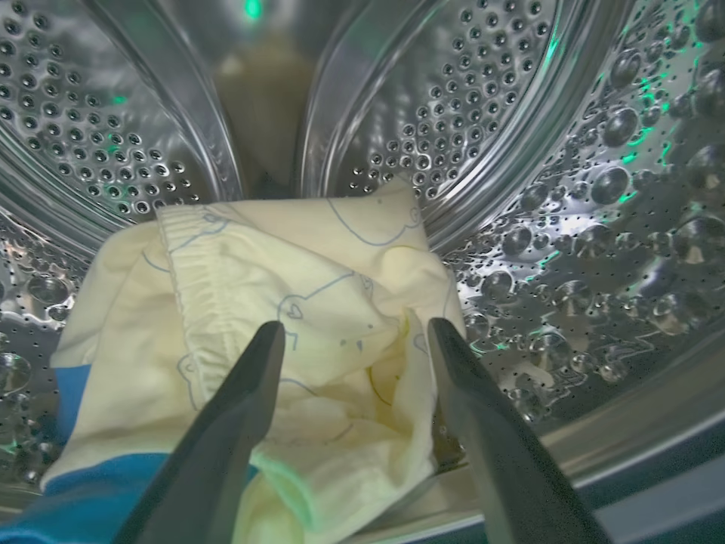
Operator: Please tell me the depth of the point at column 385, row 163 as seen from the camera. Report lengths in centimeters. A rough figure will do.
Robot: 26
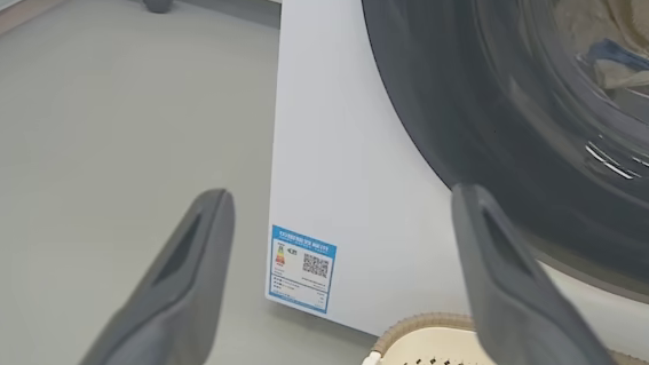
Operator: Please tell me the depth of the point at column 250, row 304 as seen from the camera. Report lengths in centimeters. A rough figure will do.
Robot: 60
